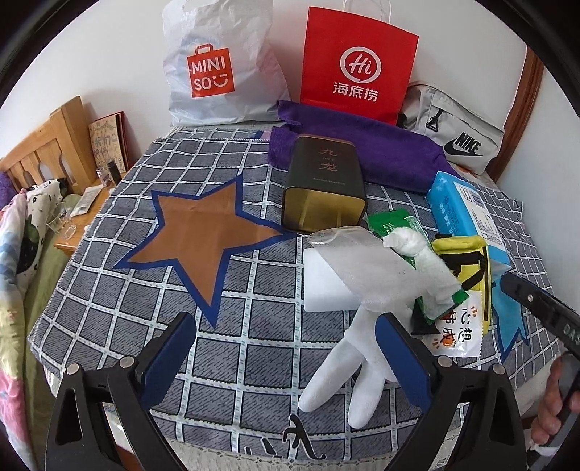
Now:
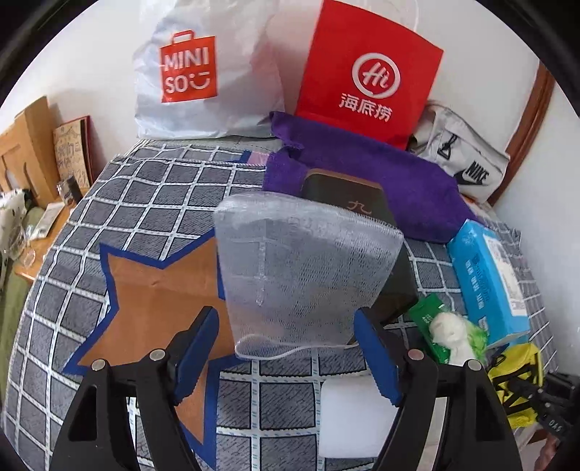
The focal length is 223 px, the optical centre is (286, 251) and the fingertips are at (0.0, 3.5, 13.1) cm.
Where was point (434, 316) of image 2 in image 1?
[397, 226]
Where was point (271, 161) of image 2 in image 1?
[273, 132]
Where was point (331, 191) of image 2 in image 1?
[310, 145]
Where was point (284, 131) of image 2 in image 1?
[288, 114]
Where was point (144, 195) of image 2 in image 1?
[183, 162]
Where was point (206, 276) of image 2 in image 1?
[228, 203]
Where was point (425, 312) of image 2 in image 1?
[387, 221]
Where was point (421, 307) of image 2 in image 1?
[382, 221]
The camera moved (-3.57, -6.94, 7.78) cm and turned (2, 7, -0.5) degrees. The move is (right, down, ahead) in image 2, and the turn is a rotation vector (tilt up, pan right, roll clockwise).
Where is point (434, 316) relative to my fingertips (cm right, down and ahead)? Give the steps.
Match in image 1: (397, 226)
Lens distortion: too large to triangulate
Estimated depth ~ 15.2 cm
Right of the camera ~ 12.5 cm
Down from the camera ~ 5.4 cm
From the fingertips = (right, down, depth) - fingertips = (12.5, 5.4, 15.2) - (0.0, 3.5, 13.1) = (12.5, 1.9, 2.1) cm
Between the fingers? no
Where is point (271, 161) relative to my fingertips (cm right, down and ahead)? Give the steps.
Match in image 1: (273, 132)
Lens distortion: large, but it has little effect on this depth
With the camera's turn undone = (273, 132) rotated by (-2, -7, 0.5) degrees = (247, 140)
Parallax in x = 247 - 271 = -24 px
Pixels from centre = 247 - 286 = -39 px
Depth = (focal length * move right - pixels from centre * move ahead) / parallax = (223 * (-3.57) - (-39) * 7.78) / (-24) = (-796.11 - (-303.42)) / (-24) = -492.69 / (-24) = 20.5 cm
Right of the camera ~ -1.5 cm
Down from the camera ~ -8.8 cm
From the fingertips = (right, down, depth) - fingertips = (-1.5, -8.8, 20.5) - (0.0, 3.5, 13.1) = (-1.5, -12.3, 7.4) cm
Between the fingers? no
